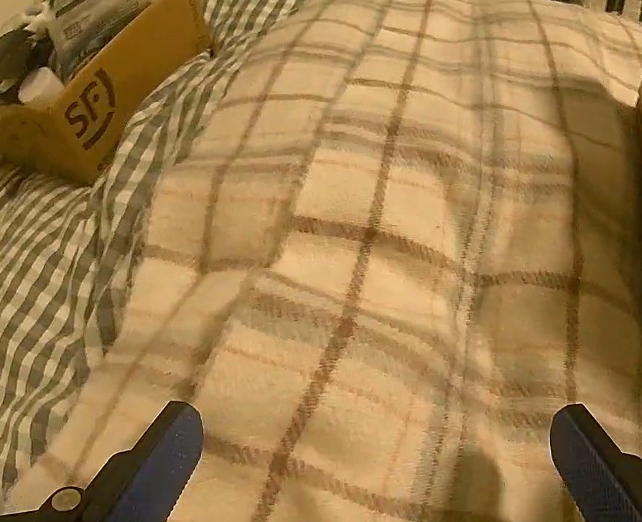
(1) Which one is less deep in the scene, the surface at <136, 521> or the surface at <210, 20>? Format: JSON
Solution: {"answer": "surface at <136, 521>"}
(2) does the surface at <602, 58> exceed 11cm in distance from the camera
Format: JSON
Solution: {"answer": true}
(3) Report the depth value at the surface at <178, 101>. [centimeters] Format: JSON
Solution: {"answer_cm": 28.0}
